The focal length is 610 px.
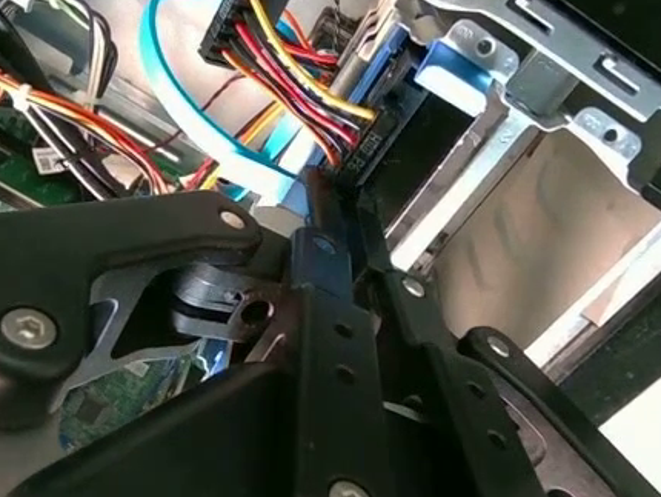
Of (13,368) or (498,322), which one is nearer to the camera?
(13,368)

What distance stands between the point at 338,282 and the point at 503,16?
2.45 inches

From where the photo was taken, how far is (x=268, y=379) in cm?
8.9

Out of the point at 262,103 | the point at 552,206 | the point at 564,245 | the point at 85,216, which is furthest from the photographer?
the point at 262,103

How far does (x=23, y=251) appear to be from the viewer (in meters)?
0.080

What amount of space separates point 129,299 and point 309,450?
0.043 m

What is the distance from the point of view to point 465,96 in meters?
0.136

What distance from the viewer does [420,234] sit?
0.163 meters

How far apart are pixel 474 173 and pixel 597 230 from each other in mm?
67

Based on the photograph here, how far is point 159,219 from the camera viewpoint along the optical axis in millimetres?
102

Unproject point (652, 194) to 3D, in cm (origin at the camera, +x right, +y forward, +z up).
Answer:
(7.0, 13.6, 1.2)

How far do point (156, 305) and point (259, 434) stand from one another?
4.1cm

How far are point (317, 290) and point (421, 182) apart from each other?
6.4cm

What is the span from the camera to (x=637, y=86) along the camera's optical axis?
0.127 m

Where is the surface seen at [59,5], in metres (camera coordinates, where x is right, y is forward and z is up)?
(-0.116, 0.252, 0.104)

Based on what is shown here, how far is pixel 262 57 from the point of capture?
5.70 inches

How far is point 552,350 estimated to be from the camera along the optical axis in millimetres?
159

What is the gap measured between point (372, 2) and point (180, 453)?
239 millimetres

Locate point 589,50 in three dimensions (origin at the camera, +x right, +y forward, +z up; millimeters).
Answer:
(51, 124, 39)

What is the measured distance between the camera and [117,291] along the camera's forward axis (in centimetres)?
9.2

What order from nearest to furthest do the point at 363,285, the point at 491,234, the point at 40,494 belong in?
the point at 40,494 < the point at 363,285 < the point at 491,234

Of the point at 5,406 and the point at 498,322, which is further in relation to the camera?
the point at 498,322

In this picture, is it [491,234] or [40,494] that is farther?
[491,234]
